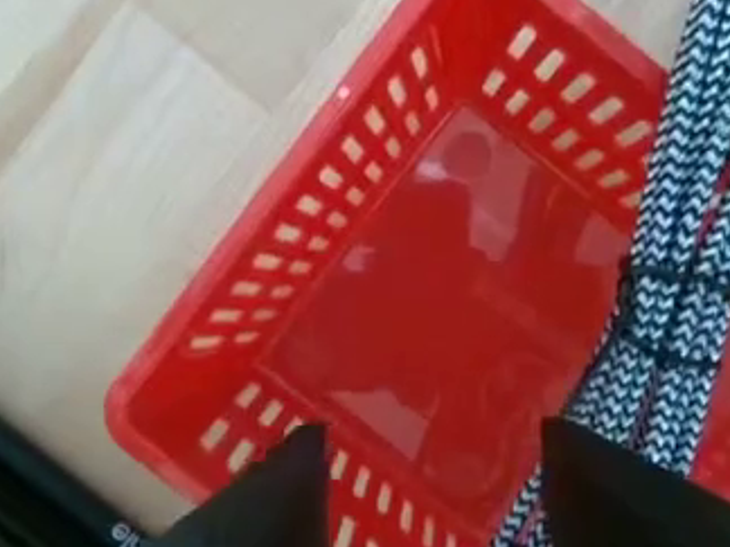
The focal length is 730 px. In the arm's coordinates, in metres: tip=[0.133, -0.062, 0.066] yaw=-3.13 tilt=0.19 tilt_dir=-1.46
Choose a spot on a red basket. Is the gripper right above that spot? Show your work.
Red basket: pixel (388, 311)
Where the gripper would land: (409, 343)
Error right in the image ~ -0.006 m
Error up in the image ~ 0.008 m
Image right, in the arm's axes = (cos(yaw), sin(yaw)) = (cos(-3.13), sin(-3.13)) = (-1.000, -0.012)
Image up, in the arm's axes = (-sin(yaw), cos(yaw)) = (0.012, -1.000)
Move = error right * image right + error up * image up = -0.006 * (-1.000, -0.012) + 0.008 * (0.012, -1.000) = (0.006, -0.008) m
Goal = tip + move = (0.133, -0.062) + (0.006, -0.008) = (0.139, -0.070) m
Length of the move = sqrt(0.006**2 + (-0.008)**2) = 0.010 m
Lined up (within 0.02 m)? 0.010 < 0.02, so yes
